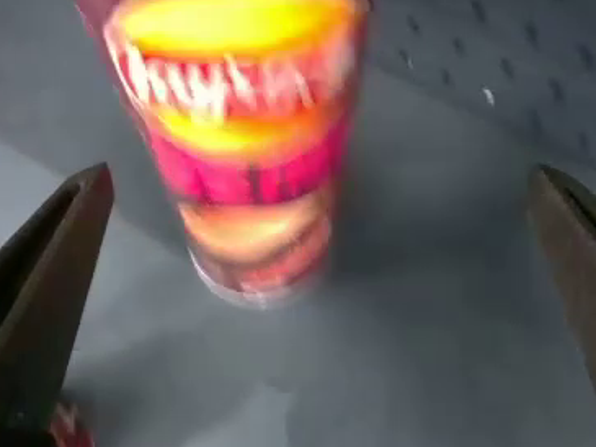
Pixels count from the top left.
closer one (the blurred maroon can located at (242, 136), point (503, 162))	The blurred maroon can located at (242, 136).
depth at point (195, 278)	24.5 centimeters.
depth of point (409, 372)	23.1 centimeters.
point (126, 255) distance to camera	24.8 centimeters.
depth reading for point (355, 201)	26.2 centimeters.
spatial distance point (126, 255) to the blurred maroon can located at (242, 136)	15.2 centimeters.
